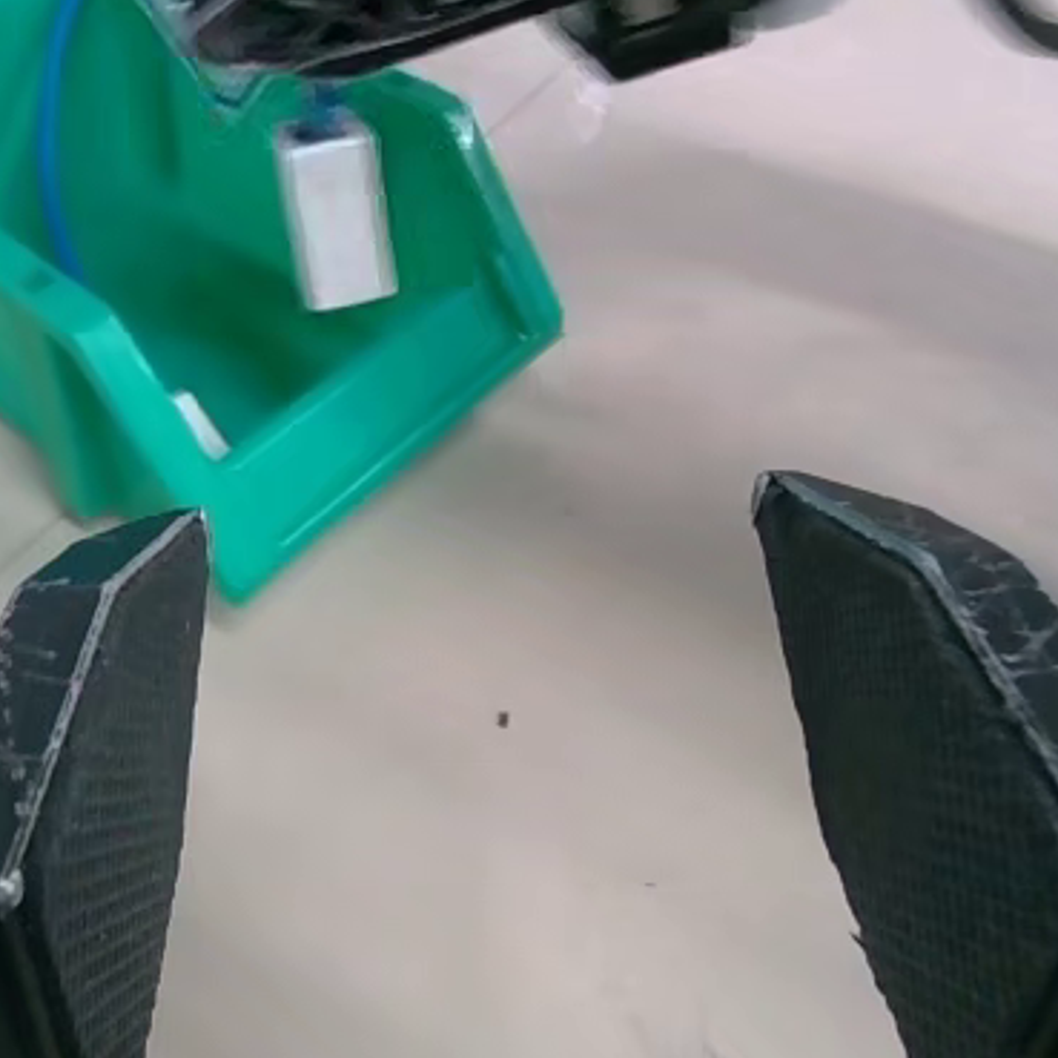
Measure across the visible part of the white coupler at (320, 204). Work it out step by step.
Actual size ≈ 2.1 cm
Endpoints: (284, 211), (386, 193)
Size in the image = √((386 - 284)² + (211 - 193)²) = 104 px
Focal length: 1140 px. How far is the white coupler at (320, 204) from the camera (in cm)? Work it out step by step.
Depth = focal length × actual size / size in the image = 1140 × 2.1 / 104 = 23.0 cm
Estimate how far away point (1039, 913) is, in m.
0.061
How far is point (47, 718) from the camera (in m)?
0.066
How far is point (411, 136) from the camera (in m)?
0.278
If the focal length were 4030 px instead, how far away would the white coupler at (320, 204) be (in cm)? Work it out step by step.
Depth = focal length × actual size / size in the image = 4030 × 2.1 / 104 = 81.4 cm
